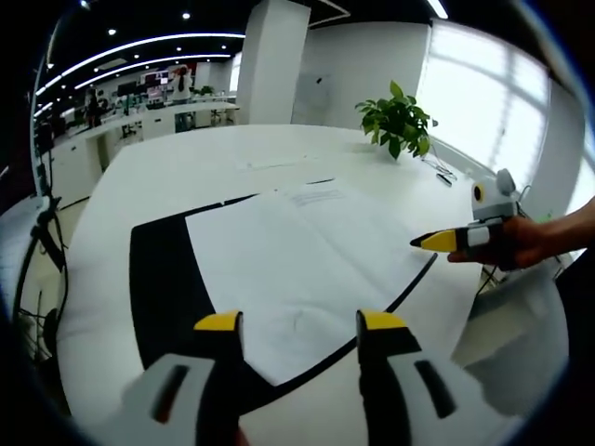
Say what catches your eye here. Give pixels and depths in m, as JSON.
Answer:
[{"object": "leafy plant", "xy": [399, 120], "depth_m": 0.718}]

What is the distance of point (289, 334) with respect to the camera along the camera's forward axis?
182 millimetres

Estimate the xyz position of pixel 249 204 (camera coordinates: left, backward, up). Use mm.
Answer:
(93, -355, 34)

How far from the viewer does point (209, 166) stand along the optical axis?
0.48 meters

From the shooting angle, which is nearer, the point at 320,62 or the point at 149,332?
the point at 149,332

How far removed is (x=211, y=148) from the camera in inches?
23.87

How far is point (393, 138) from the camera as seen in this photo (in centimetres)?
73.5

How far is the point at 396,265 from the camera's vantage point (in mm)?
275

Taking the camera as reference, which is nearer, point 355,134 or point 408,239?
point 408,239

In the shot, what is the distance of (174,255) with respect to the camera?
239 mm

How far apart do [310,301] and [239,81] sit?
331.1 centimetres

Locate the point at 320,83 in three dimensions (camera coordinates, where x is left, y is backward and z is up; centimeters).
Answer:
(-34.8, -269.8, 237.0)

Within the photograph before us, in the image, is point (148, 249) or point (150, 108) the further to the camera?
point (150, 108)

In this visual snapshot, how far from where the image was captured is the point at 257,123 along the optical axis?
260.5 cm

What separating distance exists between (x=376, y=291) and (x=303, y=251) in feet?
0.39

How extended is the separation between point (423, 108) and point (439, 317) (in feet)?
8.56

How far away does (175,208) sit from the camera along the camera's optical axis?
32.1 cm

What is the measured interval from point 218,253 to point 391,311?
9.89 inches
